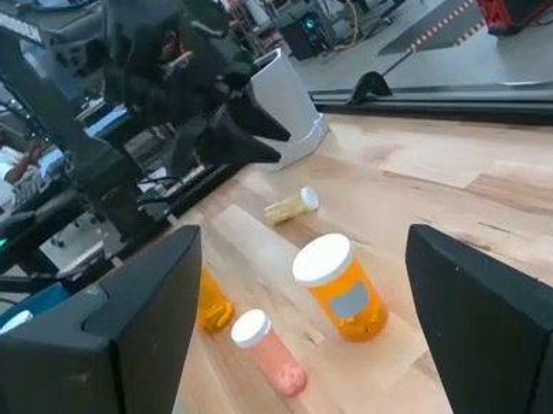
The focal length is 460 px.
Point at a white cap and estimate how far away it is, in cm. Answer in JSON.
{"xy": [322, 263], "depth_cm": 31.1}
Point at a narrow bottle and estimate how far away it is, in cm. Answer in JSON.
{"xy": [255, 336], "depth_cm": 29.7}
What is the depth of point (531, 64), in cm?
244.6
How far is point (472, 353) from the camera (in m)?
0.07
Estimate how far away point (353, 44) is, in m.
4.90
